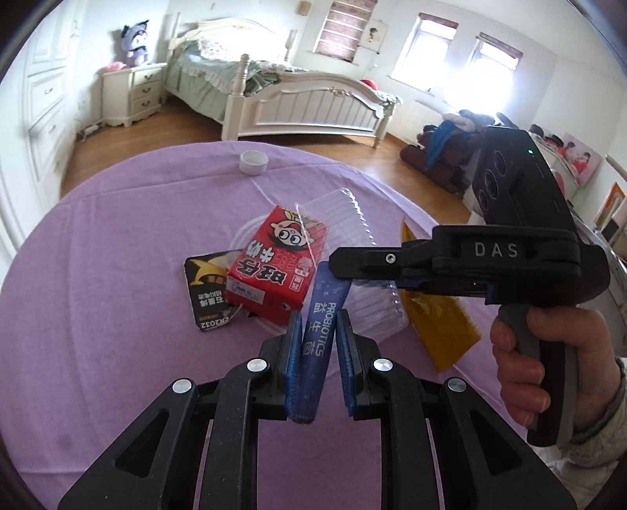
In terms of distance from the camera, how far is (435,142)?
2.167m

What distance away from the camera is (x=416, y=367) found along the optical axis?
17.0cm

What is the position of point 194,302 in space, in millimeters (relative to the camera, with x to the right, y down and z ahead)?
(-84, 28, 153)

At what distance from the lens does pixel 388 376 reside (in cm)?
7.0

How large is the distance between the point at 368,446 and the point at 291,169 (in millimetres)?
320

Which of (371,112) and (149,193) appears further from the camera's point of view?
(371,112)

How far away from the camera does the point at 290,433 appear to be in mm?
115

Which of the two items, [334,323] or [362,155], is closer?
[334,323]

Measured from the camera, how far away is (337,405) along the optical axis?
135 mm

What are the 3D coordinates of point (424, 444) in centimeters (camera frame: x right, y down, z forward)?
(2.7, 4.4, 4.2)

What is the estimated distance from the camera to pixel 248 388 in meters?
0.064

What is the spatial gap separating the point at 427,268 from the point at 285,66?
1.729 metres

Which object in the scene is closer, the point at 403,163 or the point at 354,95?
the point at 354,95

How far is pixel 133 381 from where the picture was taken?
10.2 centimetres

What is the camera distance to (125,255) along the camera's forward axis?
153mm

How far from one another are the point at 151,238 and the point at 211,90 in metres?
1.755

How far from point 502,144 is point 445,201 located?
2409 millimetres

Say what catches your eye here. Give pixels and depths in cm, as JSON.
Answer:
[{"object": "black-and-gold battery card", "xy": [208, 290], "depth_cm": 16.2}, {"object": "red cartoon-printed drink carton", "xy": [280, 263], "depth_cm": 16.0}, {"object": "lilac cloth", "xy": [118, 243], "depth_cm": 15.7}]
